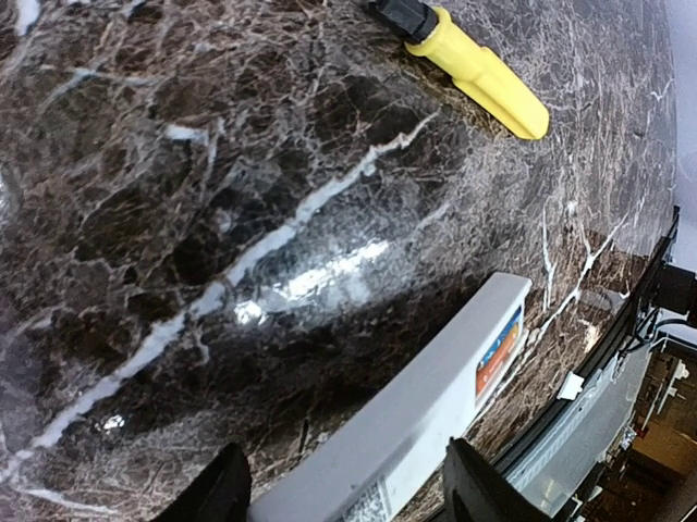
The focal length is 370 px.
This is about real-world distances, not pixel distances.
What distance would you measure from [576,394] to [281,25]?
0.398m

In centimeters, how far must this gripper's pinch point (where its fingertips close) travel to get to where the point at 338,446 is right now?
0.5

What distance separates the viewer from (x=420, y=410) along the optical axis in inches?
4.00

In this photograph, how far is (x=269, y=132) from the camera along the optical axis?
9.7cm

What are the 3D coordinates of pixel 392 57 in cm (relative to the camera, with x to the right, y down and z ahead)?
(1.8, -6.8, 11.0)

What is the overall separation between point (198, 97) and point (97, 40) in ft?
0.104

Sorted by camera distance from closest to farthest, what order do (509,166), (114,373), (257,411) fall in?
1. (114,373)
2. (257,411)
3. (509,166)

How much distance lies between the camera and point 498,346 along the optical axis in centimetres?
13.6

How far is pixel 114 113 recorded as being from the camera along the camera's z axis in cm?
7.5

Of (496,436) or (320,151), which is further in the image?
(496,436)

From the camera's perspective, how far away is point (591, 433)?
0.436 meters

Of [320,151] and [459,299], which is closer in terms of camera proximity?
[320,151]

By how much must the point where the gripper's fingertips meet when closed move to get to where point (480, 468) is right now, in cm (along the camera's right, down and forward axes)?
(3.0, -0.7, -2.0)

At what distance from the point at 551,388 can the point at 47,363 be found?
1.061ft

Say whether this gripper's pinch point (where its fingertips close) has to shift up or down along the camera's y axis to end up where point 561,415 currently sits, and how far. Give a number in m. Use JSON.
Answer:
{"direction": "down", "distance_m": 0.098}

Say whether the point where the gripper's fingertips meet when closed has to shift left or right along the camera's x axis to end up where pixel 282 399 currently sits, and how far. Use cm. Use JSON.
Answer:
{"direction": "left", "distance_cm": 2.2}

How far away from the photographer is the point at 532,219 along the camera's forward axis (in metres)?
0.176

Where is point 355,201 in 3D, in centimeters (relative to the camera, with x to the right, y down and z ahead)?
(0.5, -1.9, 11.8)

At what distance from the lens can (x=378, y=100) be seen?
0.368ft

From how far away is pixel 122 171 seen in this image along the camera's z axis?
0.080 m

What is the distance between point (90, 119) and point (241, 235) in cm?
5.2

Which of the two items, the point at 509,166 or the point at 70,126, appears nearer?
the point at 70,126

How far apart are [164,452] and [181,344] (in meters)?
0.042

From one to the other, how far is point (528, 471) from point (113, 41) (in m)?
0.419

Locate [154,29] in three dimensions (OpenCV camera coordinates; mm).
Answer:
(-46, -58, 73)

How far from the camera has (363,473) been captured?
0.083 meters

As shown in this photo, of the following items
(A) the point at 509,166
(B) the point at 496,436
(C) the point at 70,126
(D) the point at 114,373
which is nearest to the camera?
(C) the point at 70,126
